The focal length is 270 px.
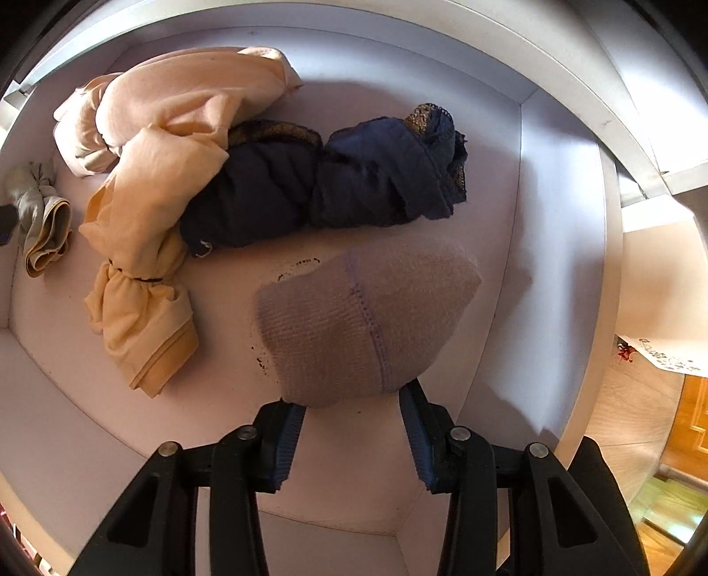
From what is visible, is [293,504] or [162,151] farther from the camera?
[293,504]

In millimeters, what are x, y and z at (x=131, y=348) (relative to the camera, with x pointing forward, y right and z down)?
(132, -143, 26)

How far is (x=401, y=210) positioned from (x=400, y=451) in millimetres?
143

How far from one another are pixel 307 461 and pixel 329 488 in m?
0.026

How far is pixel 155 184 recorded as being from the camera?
108mm

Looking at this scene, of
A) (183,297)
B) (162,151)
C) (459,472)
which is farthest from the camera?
(183,297)

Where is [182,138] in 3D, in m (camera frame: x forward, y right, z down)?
(0.108, -0.095, -0.096)

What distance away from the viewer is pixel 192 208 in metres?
0.136

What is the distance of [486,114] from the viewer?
0.482 feet

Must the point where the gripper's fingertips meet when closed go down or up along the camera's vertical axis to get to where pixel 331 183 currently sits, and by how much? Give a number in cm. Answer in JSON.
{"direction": "up", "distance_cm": 10.6}

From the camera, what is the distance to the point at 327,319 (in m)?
0.078

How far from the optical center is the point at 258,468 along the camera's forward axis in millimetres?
63

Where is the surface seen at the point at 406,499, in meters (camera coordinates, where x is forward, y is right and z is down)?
(0.154, 0.038, 0.133)

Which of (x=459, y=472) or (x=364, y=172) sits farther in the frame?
(x=364, y=172)

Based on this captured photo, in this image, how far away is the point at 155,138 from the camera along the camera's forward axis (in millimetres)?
105

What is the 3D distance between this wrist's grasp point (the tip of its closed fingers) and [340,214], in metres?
0.090

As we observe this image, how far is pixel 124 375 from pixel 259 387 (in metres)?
0.102

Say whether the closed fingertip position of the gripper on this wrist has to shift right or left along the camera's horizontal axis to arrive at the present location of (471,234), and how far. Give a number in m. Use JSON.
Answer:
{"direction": "right", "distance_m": 0.071}

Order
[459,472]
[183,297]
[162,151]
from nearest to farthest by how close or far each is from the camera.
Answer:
1. [459,472]
2. [162,151]
3. [183,297]

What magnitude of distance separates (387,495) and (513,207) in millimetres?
213

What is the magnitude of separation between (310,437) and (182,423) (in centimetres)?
9.0

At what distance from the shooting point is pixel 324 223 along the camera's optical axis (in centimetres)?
14.8

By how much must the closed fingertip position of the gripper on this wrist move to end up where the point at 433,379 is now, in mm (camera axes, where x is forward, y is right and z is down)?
(19, 46, 5)

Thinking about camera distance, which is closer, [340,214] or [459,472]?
[459,472]

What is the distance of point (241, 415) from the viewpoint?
0.144m

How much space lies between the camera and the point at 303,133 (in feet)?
0.459

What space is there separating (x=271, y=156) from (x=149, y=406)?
0.185m
